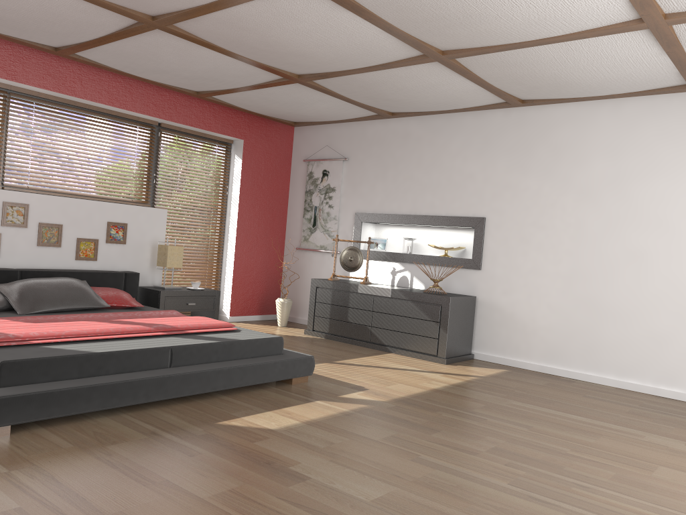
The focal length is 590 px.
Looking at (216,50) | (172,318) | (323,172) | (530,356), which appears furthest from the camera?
(323,172)

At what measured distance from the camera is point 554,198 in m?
5.33

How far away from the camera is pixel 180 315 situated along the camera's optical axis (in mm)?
4588

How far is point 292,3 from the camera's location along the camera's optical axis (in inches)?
137

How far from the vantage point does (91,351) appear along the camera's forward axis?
3.13 meters

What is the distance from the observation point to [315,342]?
594 centimetres

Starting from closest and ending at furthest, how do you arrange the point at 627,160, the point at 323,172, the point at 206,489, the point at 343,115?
the point at 206,489, the point at 627,160, the point at 343,115, the point at 323,172

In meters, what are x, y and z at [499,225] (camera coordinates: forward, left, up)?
(5.65, -1.49, 0.30)

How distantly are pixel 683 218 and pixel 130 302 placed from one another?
4.49 m

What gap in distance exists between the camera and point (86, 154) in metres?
5.59

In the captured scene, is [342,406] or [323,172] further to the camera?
[323,172]

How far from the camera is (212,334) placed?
158 inches

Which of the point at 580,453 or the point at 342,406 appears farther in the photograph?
the point at 342,406

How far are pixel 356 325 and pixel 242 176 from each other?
2.24 m

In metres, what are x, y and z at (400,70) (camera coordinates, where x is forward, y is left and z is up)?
(4.59, -0.44, 1.45)

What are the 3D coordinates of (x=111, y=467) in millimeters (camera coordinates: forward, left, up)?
(2407, 938, -848)

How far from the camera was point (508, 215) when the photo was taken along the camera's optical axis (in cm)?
560

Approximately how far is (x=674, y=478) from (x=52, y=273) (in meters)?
4.65

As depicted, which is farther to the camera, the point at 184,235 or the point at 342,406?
the point at 184,235

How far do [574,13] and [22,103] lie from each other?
4470mm

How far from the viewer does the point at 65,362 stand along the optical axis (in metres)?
2.97

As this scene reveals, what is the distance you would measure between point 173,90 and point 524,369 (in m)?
4.39

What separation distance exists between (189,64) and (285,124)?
8.50 feet
